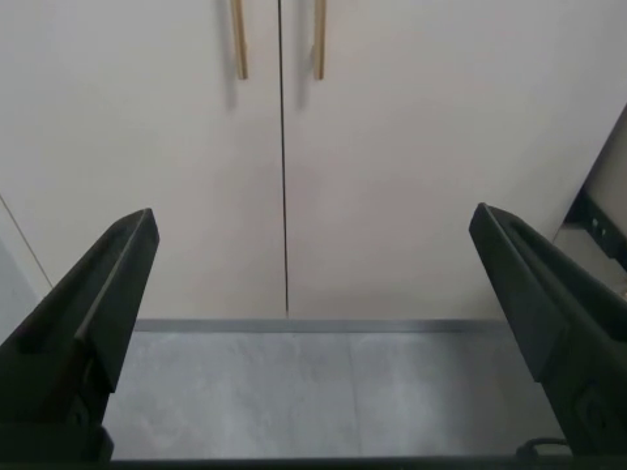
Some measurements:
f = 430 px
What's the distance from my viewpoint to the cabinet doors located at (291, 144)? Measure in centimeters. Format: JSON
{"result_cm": 54.6}
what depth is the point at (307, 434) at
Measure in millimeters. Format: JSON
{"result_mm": 764}
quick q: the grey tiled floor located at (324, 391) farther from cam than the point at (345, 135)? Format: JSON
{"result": true}
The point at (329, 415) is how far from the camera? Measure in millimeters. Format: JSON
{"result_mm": 789}
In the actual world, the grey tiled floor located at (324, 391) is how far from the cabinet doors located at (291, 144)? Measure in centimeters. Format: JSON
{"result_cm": 50.5}
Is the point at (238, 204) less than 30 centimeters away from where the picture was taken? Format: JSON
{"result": false}
